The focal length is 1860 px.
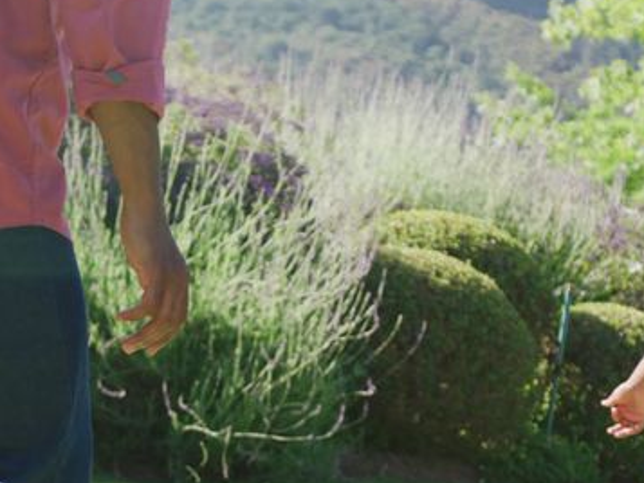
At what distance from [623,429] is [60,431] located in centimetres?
212

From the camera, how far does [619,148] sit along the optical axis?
23.1m

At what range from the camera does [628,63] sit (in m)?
25.7

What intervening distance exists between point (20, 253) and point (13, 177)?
0.11 m

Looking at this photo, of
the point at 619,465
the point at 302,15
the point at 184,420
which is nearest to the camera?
the point at 184,420

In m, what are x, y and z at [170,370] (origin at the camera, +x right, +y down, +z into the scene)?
(-0.69, 0.59, 8.52)

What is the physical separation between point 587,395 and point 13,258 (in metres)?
7.87

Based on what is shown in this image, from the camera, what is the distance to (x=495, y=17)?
167 ft

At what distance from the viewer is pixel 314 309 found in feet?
28.3

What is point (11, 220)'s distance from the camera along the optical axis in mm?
2581

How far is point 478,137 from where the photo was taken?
13.1 m

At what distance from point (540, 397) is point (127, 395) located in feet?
9.33

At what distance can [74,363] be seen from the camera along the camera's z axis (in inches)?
105

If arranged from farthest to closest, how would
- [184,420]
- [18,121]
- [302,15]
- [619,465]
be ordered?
[302,15] → [619,465] → [184,420] → [18,121]

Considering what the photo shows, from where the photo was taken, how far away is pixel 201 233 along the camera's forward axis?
899 centimetres

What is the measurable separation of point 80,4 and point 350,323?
19.9 feet

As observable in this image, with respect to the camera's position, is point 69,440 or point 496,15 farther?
point 496,15

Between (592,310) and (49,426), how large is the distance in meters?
7.90

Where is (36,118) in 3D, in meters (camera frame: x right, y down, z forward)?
(-0.40, -0.17, 2.64)

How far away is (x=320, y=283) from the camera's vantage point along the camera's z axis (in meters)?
9.02

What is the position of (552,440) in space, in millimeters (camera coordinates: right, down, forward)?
(1239, 1069, 9905)

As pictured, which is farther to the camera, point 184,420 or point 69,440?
point 184,420

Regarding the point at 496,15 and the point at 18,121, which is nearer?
the point at 18,121
